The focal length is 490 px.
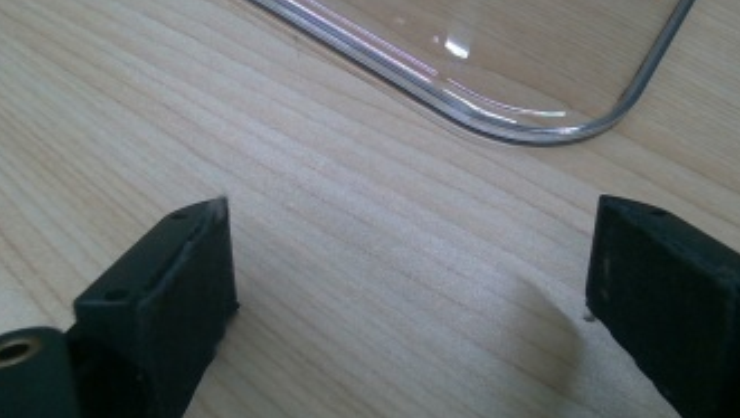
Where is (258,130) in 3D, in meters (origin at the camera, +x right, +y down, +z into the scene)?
(-0.029, -0.020, 0.126)

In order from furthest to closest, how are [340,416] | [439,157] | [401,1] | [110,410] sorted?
[401,1] > [439,157] > [340,416] > [110,410]

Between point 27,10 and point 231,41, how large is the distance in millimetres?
60

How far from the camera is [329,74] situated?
0.138 m

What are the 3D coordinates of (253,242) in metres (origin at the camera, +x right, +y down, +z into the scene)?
(-0.026, 0.008, 0.111)

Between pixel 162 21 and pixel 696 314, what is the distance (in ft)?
0.485

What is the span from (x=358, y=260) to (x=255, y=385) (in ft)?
0.111

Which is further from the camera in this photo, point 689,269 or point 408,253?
point 408,253

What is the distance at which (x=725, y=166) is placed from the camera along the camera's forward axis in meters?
0.135

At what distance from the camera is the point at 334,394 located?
0.320 feet

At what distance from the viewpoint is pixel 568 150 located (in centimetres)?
13.3

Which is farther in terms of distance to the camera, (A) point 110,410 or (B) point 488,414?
(B) point 488,414

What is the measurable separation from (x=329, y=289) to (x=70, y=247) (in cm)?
5.8

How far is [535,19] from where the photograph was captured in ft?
0.518

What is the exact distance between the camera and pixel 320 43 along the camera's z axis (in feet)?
0.470

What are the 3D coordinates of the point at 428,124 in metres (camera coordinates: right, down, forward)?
(0.016, -0.023, 0.132)

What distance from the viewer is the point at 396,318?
0.106 meters

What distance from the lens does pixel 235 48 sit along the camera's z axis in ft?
0.457

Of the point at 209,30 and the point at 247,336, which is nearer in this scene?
the point at 247,336

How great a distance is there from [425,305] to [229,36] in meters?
0.096

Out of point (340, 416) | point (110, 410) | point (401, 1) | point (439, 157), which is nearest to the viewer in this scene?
point (110, 410)

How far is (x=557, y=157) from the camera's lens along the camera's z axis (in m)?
0.131
